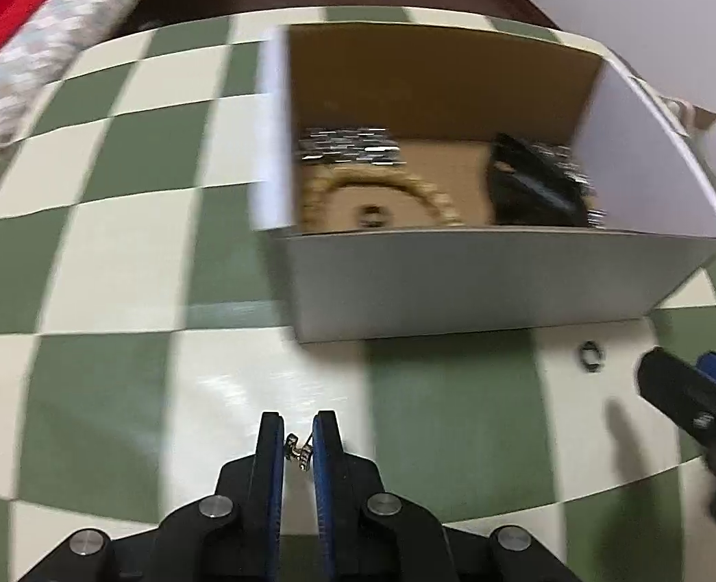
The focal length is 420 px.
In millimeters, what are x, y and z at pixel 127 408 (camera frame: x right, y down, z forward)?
(-89, 46, 141)

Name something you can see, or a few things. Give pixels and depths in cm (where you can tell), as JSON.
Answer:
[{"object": "green-and-cream checked table", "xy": [127, 328], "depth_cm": 15.8}, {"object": "silvery bracelet", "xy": [347, 143]}, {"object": "open cardboard box", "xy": [490, 287], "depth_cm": 13.3}, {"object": "small metal earring", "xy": [297, 452]}, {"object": "small ring", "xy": [591, 357]}, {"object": "beaded gold necklace", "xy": [381, 191]}]

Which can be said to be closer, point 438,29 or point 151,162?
point 438,29

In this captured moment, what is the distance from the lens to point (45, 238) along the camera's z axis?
0.584ft

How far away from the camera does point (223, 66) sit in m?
0.255

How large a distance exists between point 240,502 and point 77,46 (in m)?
0.515

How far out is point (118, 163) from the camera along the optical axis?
20.6 centimetres

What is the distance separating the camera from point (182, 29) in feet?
0.953

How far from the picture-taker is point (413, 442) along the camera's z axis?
0.145 meters

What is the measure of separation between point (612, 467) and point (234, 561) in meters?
0.157

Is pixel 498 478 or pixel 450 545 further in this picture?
pixel 498 478

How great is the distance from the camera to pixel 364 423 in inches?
5.79

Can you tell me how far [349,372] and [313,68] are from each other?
5.36 inches

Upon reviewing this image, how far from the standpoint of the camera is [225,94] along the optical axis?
0.780ft

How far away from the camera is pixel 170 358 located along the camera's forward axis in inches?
6.03

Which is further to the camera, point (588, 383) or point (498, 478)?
point (588, 383)

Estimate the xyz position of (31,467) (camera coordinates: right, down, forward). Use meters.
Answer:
(-0.133, 0.073, 0.123)

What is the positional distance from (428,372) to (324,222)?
80 millimetres
